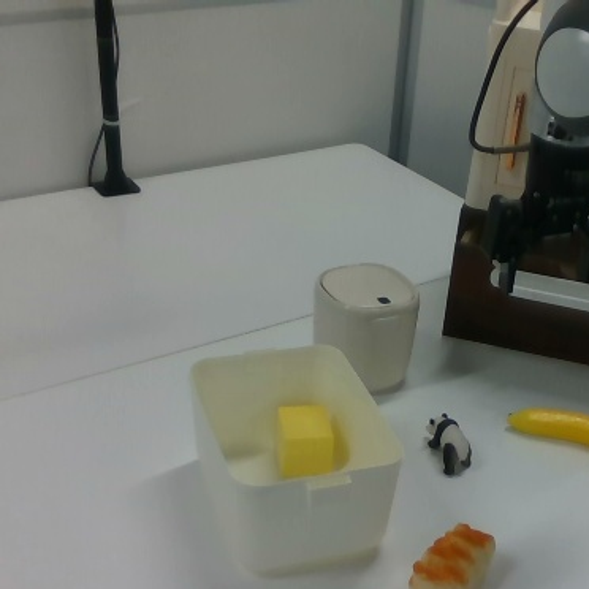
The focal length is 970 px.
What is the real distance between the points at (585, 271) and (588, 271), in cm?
0.7
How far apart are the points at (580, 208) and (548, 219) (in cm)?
3.6
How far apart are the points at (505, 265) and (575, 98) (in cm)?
26.3
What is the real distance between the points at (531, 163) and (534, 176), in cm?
1.3
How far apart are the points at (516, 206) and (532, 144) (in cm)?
6.0
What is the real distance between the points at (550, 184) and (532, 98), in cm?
8.1
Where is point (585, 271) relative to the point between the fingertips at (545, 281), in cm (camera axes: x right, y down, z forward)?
4.3, -1.1, 0.6
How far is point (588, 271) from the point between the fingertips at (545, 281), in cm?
4.6
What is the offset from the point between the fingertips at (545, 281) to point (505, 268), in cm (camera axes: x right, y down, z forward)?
-4.7, -0.9, -3.8
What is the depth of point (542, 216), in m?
0.952
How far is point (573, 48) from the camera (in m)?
0.722
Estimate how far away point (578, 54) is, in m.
0.720
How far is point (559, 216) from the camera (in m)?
0.948
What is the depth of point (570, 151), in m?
0.902
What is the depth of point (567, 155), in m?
0.894
